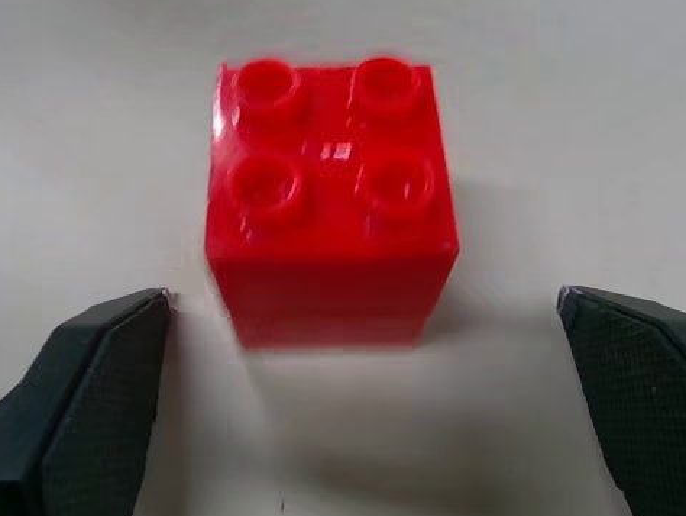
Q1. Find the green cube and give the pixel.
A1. I don't see any green cube in this image.

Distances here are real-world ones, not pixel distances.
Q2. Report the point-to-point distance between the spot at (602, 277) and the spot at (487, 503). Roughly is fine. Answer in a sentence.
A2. The 3D distance between the spot at (602, 277) and the spot at (487, 503) comes to 0.05 m.

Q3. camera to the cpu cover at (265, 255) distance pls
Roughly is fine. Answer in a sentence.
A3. I can't spot any cpu cover.

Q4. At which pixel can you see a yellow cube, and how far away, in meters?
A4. There isn't a yellow cube in this view.

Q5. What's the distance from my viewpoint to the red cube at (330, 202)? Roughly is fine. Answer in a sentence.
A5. The red cube at (330, 202) lies at roughly 0.08 m from the camera.

